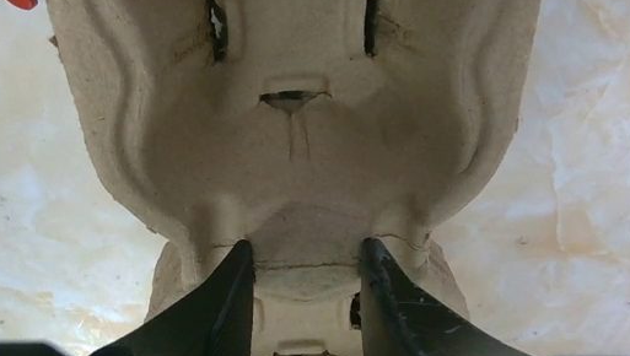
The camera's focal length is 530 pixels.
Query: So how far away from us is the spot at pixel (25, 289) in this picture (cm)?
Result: From the lens, the spot at pixel (25, 289) is about 23.2 centimetres away.
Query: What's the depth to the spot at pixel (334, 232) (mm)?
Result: Relative to the camera, the spot at pixel (334, 232) sits at a depth of 143 millimetres.
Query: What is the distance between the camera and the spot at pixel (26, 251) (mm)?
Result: The range from the camera to the spot at pixel (26, 251) is 223 millimetres.
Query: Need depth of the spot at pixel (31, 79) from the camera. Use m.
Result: The depth of the spot at pixel (31, 79) is 0.191 metres.
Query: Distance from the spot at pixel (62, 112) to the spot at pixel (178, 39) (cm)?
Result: The distance separating the spot at pixel (178, 39) and the spot at pixel (62, 112) is roughly 9.1 centimetres.
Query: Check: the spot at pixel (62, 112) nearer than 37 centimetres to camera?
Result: Yep.
